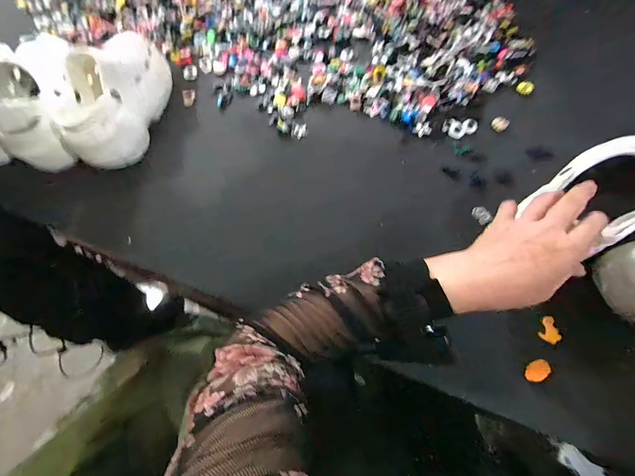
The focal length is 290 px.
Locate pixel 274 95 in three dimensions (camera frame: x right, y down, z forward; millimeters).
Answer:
(-81, -267, 538)

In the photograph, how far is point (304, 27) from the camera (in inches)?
24.38

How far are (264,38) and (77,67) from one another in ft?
1.117

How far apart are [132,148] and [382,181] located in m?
0.419

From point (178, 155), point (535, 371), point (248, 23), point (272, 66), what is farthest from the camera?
point (248, 23)

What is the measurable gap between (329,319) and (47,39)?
2.339 ft

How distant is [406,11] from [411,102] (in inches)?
10.96

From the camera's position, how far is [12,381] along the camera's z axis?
109.9 centimetres

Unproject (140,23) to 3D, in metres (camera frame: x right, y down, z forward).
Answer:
(-0.398, -0.484, 0.648)

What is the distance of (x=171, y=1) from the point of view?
2.227 ft

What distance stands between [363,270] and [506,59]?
0.577m

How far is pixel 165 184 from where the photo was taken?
498 mm

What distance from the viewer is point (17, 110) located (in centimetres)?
42.0

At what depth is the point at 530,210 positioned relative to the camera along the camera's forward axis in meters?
0.278

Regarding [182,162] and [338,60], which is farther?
[338,60]

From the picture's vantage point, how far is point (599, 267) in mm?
346

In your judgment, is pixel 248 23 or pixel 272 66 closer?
pixel 272 66

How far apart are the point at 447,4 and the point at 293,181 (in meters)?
0.542

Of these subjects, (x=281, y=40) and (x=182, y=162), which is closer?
(x=182, y=162)

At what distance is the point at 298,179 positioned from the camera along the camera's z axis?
1.667ft

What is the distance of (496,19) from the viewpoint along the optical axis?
611 mm

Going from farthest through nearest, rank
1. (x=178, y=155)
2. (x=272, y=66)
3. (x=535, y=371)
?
(x=272, y=66) > (x=178, y=155) > (x=535, y=371)

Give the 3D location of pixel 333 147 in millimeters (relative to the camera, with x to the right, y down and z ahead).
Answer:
(28, -156, 498)
